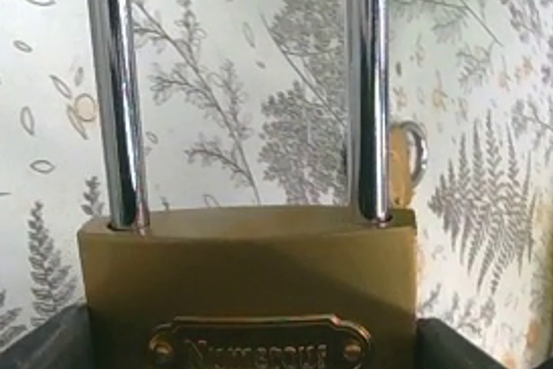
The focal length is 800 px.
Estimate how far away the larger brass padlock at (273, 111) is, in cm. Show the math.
Actual size ~ 4.6 cm
Edges: (102, 111), (387, 111)
Size in pixels = 387 - 102 = 285 px
Depth = focal length * actual size / size in pixels = 800 * 4.6 / 285 = 12.9 cm
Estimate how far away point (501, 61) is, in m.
0.452
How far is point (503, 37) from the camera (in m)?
0.453
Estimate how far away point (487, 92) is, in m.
0.438
